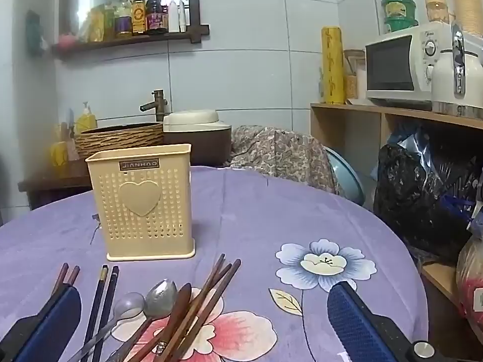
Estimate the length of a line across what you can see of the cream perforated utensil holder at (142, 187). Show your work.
Actual size ~ 13.1 cm
Edges: (96, 205), (190, 200)
Size in the image = sqrt((190 - 96)**2 + (205 - 200)**2) = 94 px
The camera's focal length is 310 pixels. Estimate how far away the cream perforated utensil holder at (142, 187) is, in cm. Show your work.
Depth = focal length * actual size / size in the image = 310 * 13.1 / 94 = 43.2 cm
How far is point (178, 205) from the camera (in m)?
0.41
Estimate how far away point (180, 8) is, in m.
1.23
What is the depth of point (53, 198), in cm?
108.7
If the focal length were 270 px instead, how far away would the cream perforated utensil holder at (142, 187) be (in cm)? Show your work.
Depth = focal length * actual size / size in the image = 270 * 13.1 / 94 = 37.6 cm
